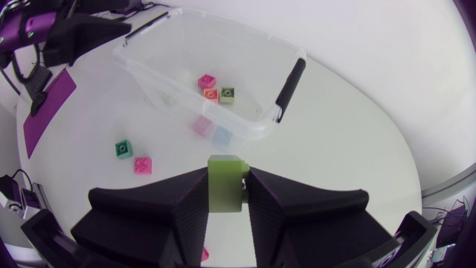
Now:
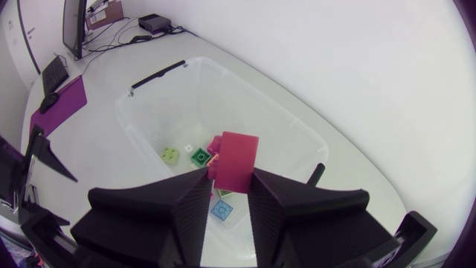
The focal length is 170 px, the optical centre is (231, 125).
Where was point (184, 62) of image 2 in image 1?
[167, 13]
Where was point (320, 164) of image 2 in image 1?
[300, 60]
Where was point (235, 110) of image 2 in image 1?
[218, 44]
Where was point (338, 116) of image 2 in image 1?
[313, 49]
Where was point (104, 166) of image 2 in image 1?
[105, 131]
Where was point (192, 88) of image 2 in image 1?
[176, 36]
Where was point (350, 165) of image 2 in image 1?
[334, 90]
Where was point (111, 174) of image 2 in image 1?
[113, 136]
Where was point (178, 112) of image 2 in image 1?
[167, 59]
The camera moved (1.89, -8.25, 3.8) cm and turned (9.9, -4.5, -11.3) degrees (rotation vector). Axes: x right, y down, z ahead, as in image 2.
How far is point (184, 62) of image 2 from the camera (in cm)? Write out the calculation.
Match in image 1: (167, 13)
Lens distortion: too large to triangulate
Depth ≈ 27.8 cm
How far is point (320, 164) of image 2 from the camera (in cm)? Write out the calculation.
Match in image 1: (300, 60)
Lens distortion: too large to triangulate
Depth ≈ 18.5 cm
